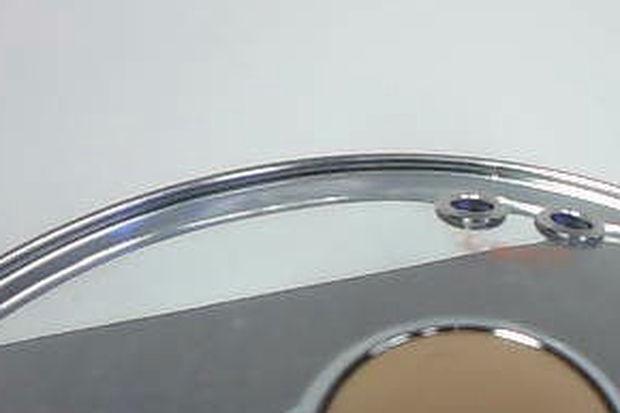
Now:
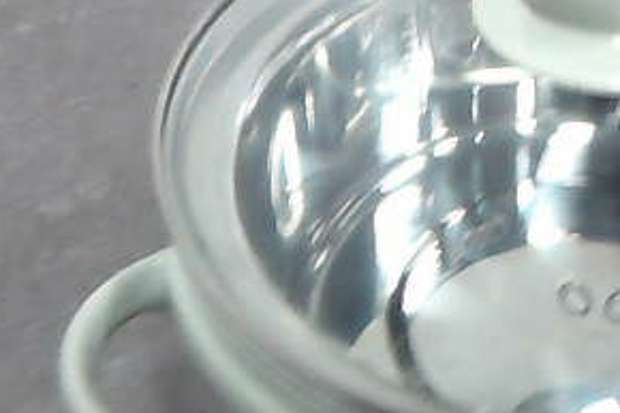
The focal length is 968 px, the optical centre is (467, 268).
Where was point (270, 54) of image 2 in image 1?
out of view
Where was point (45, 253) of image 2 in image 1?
out of view
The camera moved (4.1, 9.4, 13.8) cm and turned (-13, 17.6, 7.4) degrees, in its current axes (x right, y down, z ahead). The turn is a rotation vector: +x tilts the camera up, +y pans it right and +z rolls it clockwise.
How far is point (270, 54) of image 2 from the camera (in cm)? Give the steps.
In image 1: out of view, so can't triangulate
Depth ~ 30.8 cm
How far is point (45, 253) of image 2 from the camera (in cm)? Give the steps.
In image 1: out of view, so can't triangulate
Depth ~ 42.4 cm
